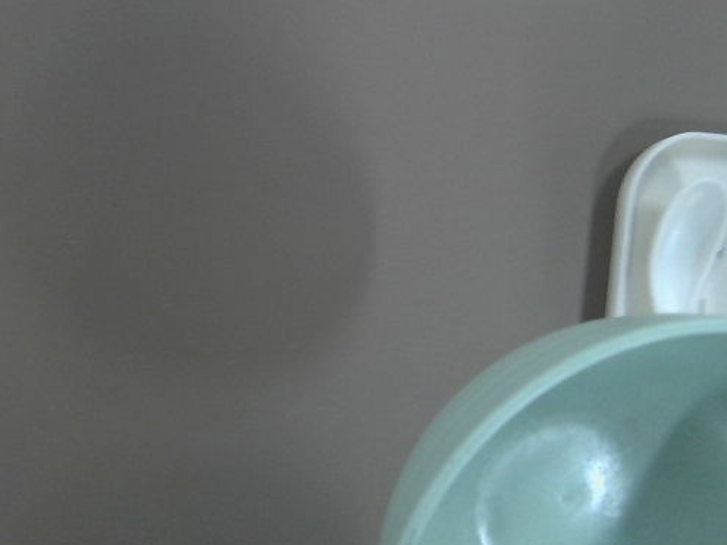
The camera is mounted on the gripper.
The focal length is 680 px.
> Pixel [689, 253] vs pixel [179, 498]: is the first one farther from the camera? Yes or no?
yes
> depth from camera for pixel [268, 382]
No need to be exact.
29 cm
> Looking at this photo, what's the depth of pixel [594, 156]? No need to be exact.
32 cm
